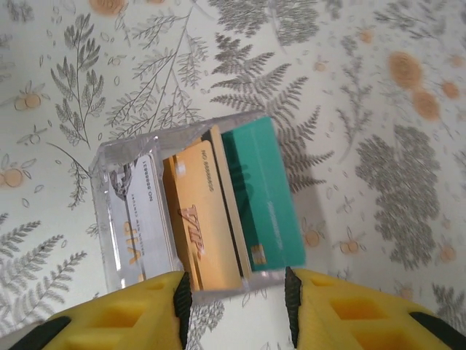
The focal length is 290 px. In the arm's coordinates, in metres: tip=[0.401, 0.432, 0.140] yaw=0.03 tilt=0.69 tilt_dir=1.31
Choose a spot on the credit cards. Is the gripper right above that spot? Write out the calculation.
Credit cards: pixel (204, 219)
Spot straight below the gripper: (208, 264)
Gap right in the image ≈ -0.002 m
Gap up in the image ≈ 0.025 m
Image right, in the arm's axes = (cos(yaw), sin(yaw)) = (cos(0.03), sin(0.03)) = (1.000, 0.030)
Image up, in the arm's axes = (-sin(yaw), cos(yaw)) = (-0.030, 1.000)
Move = gap right × image right + gap up × image up = -0.002 × (1.000, 0.030) + 0.025 × (-0.030, 1.000) = (-0.003, 0.025) m
Goal = tip + move = (0.401, 0.432) + (-0.003, 0.025) = (0.398, 0.457) m
Length of the move = √((-0.003)² + 0.025²) = 0.025 m
Lined up (within 0.02 m)? 0.025 ≥ 0.02, so no
